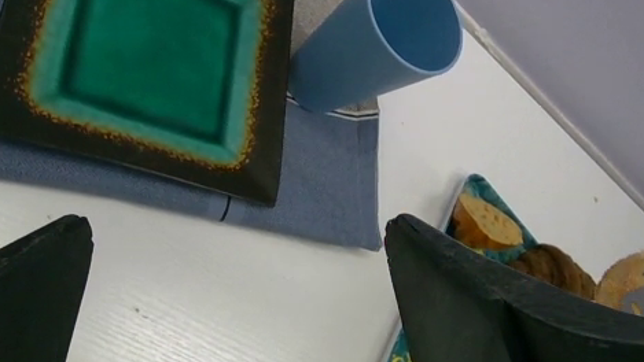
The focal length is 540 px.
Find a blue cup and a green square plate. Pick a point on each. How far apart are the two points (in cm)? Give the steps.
Blue cup: at (379, 37), depth ≈ 34.3 cm
Green square plate: at (139, 44), depth ≈ 37.4 cm
Offset across the image ≈ 16.0 cm
Depth offset = 37.4 − 34.3 = 3.1 cm
Total distance = √(offset across the image² + depth offset²) = √(16.0² + 3.1²) = 16.3 cm
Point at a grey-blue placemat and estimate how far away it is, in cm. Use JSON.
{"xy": [326, 174], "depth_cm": 43.7}
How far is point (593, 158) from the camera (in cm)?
72.6
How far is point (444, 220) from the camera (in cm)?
51.6
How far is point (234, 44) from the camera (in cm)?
41.8
